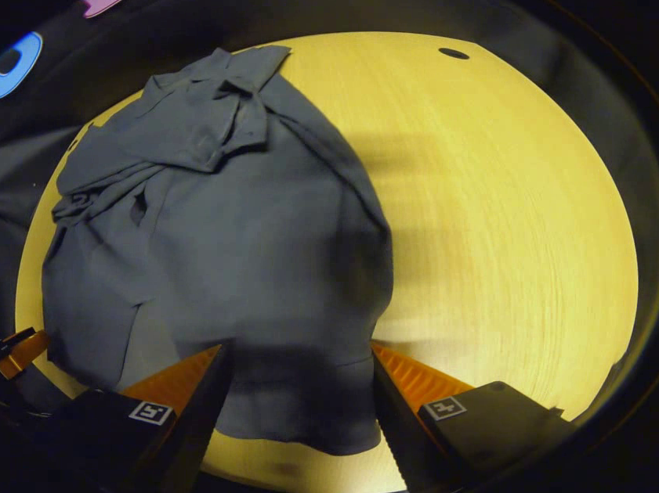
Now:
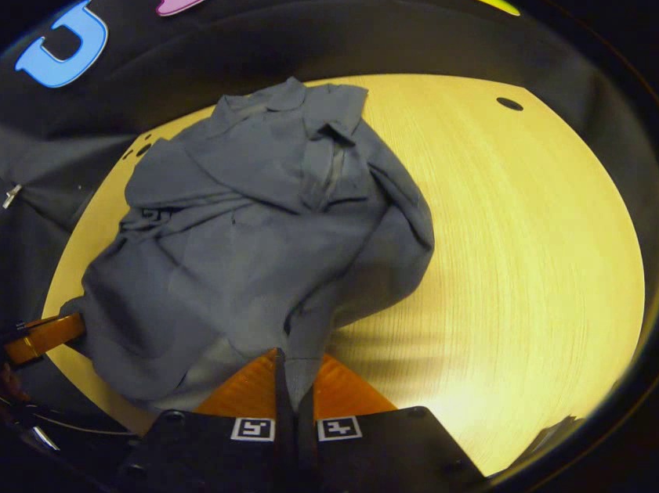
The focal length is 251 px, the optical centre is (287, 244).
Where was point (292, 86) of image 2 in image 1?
[217, 56]
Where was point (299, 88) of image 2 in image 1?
[224, 56]
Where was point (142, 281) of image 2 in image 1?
[75, 264]
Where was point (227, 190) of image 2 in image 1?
[138, 160]
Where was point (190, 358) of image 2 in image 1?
[113, 333]
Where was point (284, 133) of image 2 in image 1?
[199, 98]
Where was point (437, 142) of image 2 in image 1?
[357, 88]
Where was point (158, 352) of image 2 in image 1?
[90, 331]
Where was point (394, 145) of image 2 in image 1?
[308, 96]
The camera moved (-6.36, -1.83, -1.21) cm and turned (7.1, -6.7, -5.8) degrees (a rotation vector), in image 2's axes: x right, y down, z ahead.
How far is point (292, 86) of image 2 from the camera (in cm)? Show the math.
In image 1: (217, 56)
Lens distortion: too large to triangulate
Depth by eye ≈ 43.1 cm
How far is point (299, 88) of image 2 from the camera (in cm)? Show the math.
In image 1: (224, 56)
Lens distortion: too large to triangulate
Depth by eye ≈ 42.6 cm
